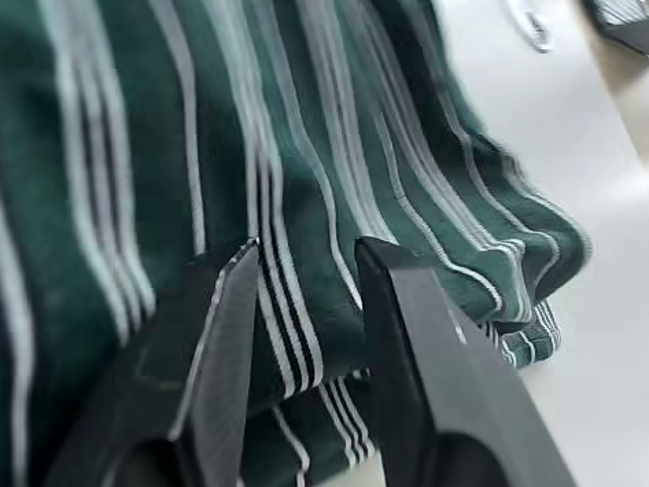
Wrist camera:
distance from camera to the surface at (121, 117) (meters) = 0.090
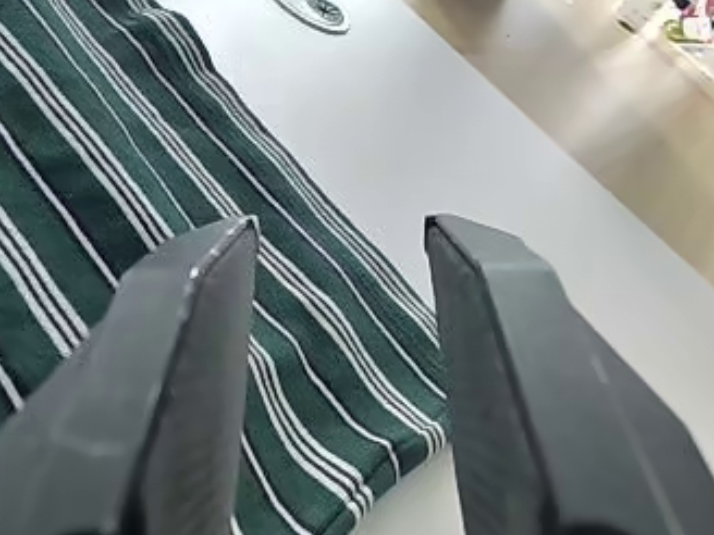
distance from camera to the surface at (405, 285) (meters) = 0.262
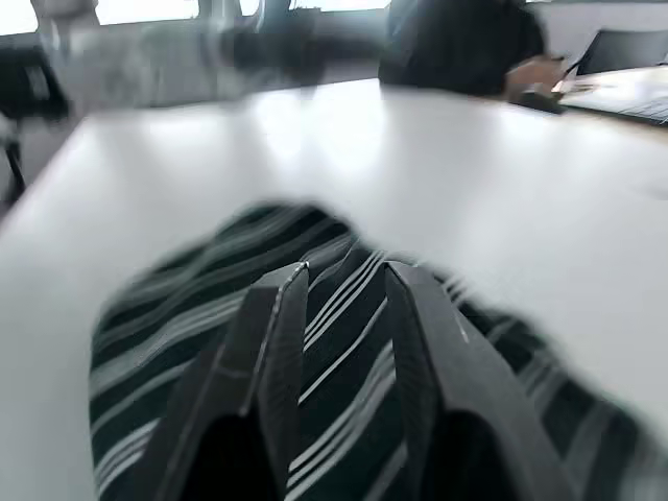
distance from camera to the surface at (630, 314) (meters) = 0.192
